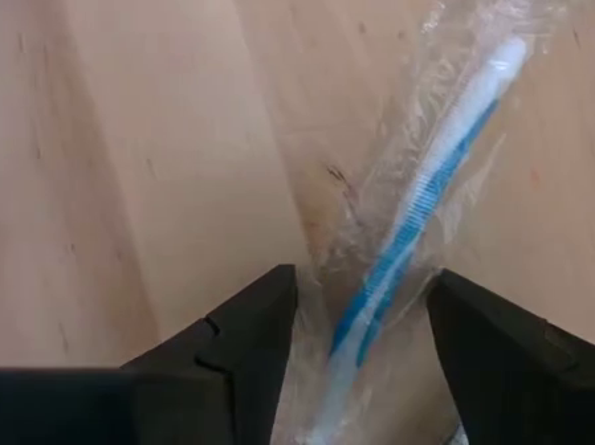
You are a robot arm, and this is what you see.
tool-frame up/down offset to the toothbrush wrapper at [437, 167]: 29 mm up
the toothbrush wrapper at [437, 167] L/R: right
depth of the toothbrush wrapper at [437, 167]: 103 mm
